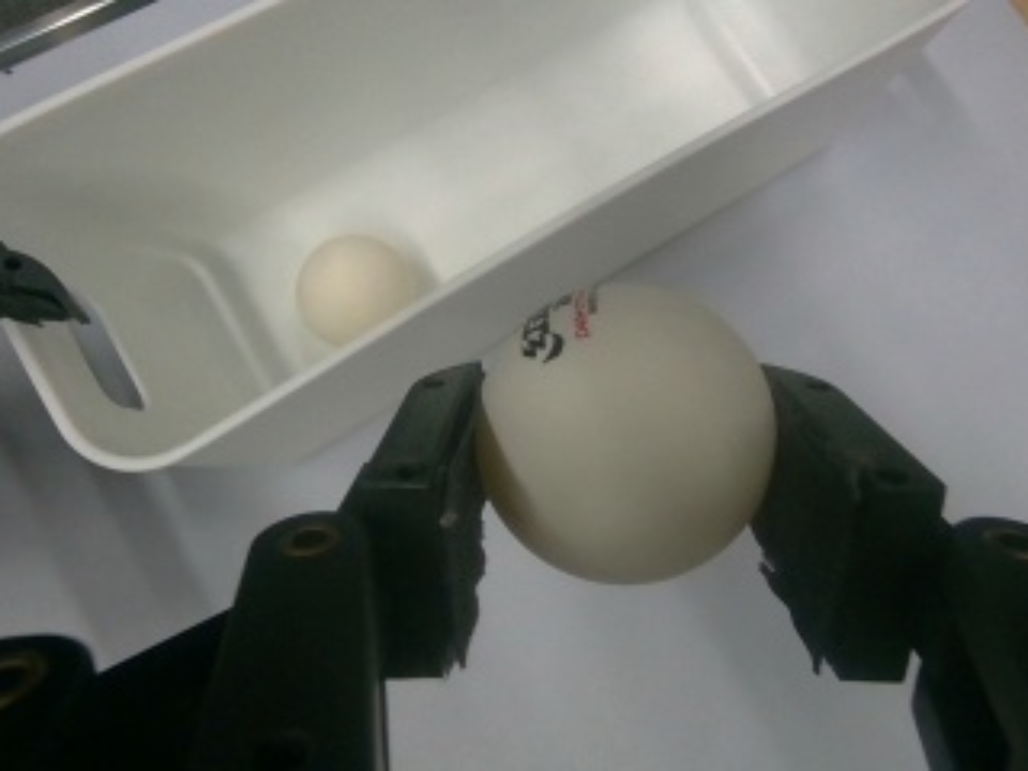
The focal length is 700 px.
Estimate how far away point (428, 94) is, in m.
0.254
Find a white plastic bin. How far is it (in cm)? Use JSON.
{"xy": [512, 136], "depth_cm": 27.5}
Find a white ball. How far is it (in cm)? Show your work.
Location: (361, 281)
Edge pixels: (311, 327), (391, 248)
Size in the image = √((391 − 311)² + (327 − 248)²) = 112 px
True size ≈ 3.7 cm
Depth = focal length × true size / size in the image = 700 × 3.7 / 112 = 23.1 cm
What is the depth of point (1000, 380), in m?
0.266
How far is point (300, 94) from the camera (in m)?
0.217
